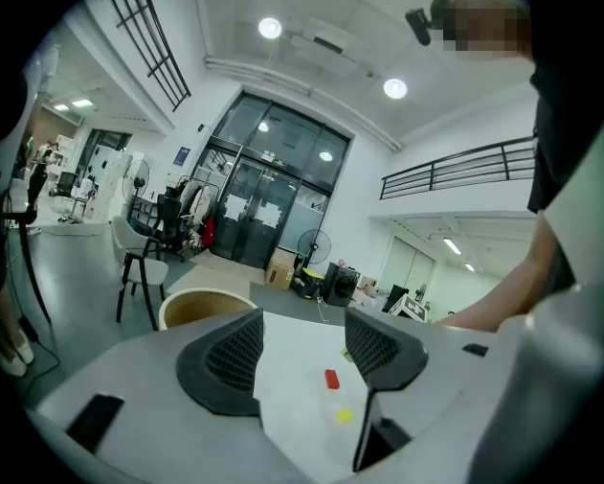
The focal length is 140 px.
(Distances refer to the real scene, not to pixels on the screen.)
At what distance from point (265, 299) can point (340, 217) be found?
2649 millimetres

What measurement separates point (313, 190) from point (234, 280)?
113.20 inches

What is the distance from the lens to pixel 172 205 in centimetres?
168.1

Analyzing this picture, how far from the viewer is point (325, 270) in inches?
142.34

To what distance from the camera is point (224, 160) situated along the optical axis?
308.8cm

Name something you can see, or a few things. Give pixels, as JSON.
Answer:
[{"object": "red block", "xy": [330, 380]}]

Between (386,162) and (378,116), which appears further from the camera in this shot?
(386,162)

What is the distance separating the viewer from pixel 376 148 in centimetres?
371.1

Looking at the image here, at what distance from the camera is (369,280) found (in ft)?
13.291

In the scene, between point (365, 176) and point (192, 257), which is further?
point (365, 176)

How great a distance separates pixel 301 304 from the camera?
251.3 centimetres

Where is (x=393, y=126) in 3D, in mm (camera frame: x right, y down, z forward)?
(2697, -3406, 3117)

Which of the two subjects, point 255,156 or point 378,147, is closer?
point 255,156

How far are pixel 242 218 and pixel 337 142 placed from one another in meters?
3.529

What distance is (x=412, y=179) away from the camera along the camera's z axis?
2.832m

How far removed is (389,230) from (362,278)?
5.656 feet

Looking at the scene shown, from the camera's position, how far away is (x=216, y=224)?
3158 mm

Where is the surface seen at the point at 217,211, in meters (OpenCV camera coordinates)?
(-2.003, -0.724, 3.124)
